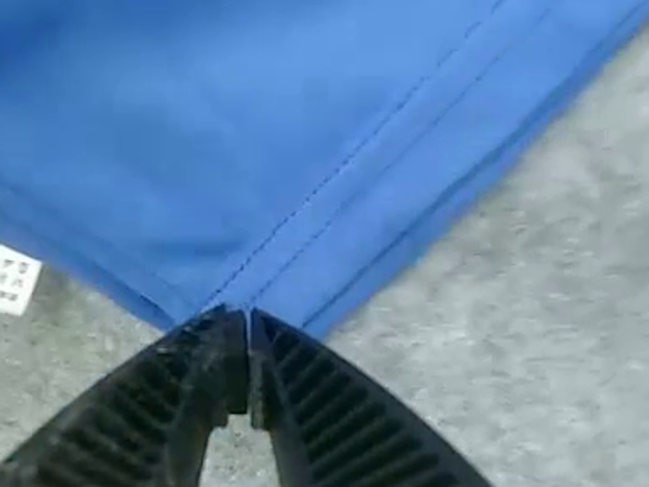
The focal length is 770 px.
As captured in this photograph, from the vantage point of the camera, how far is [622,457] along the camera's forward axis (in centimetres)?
21.4

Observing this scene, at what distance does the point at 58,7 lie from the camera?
160mm

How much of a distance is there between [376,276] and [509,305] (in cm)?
3.7

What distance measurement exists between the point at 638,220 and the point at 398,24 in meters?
0.07

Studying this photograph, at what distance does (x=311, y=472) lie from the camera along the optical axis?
3.82 inches

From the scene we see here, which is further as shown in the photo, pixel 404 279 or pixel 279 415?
pixel 404 279

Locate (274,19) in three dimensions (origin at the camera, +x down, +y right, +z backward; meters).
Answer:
(-0.048, -0.011, -0.163)

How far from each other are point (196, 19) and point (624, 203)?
0.11 meters

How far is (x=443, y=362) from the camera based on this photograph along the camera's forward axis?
0.659ft

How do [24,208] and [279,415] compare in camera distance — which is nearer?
[279,415]

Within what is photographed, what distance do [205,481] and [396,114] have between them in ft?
0.39

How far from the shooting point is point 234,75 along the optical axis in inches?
6.54

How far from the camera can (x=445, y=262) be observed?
188 millimetres

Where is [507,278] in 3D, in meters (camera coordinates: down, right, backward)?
(0.008, 0.045, -0.190)

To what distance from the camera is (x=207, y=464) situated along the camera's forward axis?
0.22m

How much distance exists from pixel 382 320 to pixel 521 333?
0.115ft

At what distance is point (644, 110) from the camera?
0.17 meters

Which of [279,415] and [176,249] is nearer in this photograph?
[279,415]

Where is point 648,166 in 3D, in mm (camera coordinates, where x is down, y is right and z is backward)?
(-17, 73, -177)

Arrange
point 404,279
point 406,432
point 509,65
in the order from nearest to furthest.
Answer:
point 406,432, point 509,65, point 404,279

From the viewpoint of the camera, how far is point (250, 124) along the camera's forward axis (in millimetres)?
167

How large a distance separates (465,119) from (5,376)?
136 millimetres

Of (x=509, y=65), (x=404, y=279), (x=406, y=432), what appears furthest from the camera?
(x=404, y=279)
